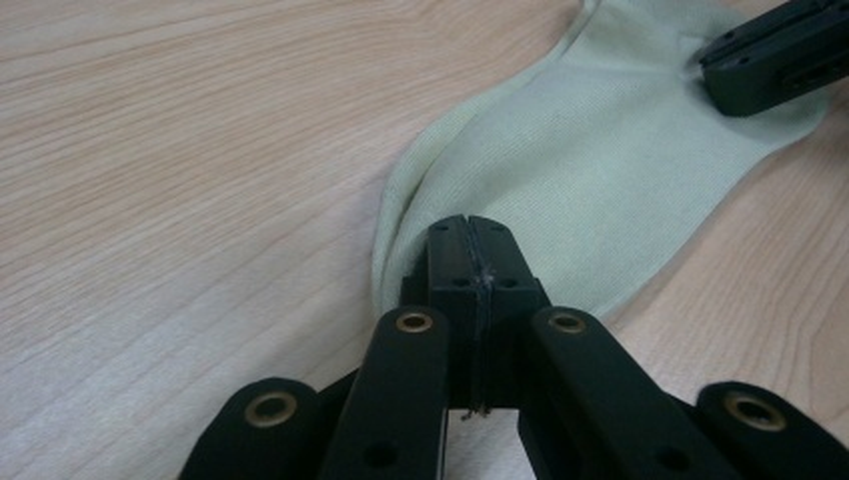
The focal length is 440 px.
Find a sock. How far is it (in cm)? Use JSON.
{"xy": [603, 169], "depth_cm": 12.7}
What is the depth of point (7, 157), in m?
0.11
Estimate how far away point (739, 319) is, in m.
0.13
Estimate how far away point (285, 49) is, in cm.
14.5
